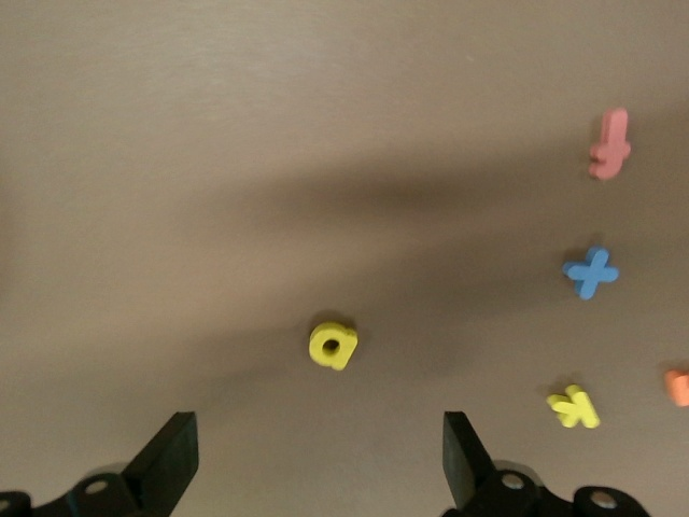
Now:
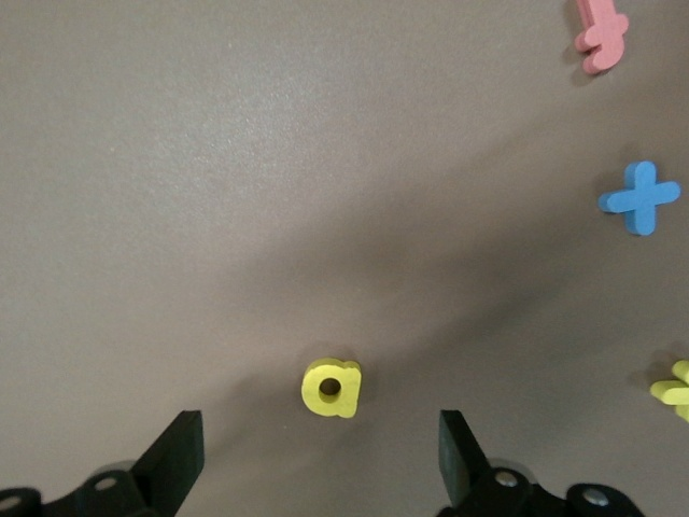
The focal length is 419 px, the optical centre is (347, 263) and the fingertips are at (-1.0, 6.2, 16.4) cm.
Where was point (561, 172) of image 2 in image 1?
[545, 239]
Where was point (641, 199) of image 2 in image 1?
[591, 274]
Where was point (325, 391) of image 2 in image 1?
[326, 346]
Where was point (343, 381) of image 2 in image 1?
[343, 344]
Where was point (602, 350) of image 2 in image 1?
[527, 366]
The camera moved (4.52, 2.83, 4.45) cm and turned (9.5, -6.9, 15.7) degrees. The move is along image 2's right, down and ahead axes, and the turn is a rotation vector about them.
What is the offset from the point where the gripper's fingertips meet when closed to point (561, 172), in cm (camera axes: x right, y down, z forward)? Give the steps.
Match in image 1: (545, 239)
Lens distortion: small
With the camera's turn undone = (545, 239) rotated by (-9.5, 6.9, -15.7) degrees = (603, 245)
Disparity in y = 245 - 172 = 73 px
Pixels from centre = 245 - 263 = -18 px
Depth = (focal length · move down - pixels from centre · move ahead) / disparity = (419 · 2.83 - (-18) · 4.45) / 73 = (1185.77 - (-80.1)) / 73 = 1265.87 / 73 = 17.3 cm
Right of the camera = (x - centre x) · depth / focal length = (561 - 347) · 17.3 / 419 = 8.8 cm
Down from the camera = (y - centre y) · depth / focal length = (172 - 263) · 17.3 / 419 = -3.8 cm
From the fingertips = (right, down, depth) - fingertips = (8.8, -3.8, 17.3) - (-1.0, 6.2, 16.4) = (9.8, -10.0, 0.9) cm
Would the fingertips close on that exact spot? no
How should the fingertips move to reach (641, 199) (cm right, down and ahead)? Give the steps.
Match in image 1: (591, 274)
Lens distortion: small
With the camera's turn undone = (591, 274) rotated by (-9.5, 6.9, -15.7) degrees = (668, 267)
Disparity in y = 267 - 199 = 68 px
Pixels from centre = 267 - 263 = 4 px
Depth = (focal length · move down - pixels from centre · move ahead) / disparity = (419 · 2.83 - 4 · 4.45) / 68 = (1185.77 - 17.8) / 68 = 1167.97 / 68 = 17.2 cm
Right of the camera = (x - centre x) · depth / focal length = (641 - 347) · 17.2 / 419 = 12.1 cm
Down from the camera = (y - centre y) · depth / focal length = (199 - 263) · 17.2 / 419 = -2.6 cm
From the fingertips = (right, down, depth) - fingertips = (12.1, -2.6, 17.2) - (-1.0, 6.2, 16.4) = (13.1, -8.8, 0.8) cm
Would the fingertips close on that exact spot? no
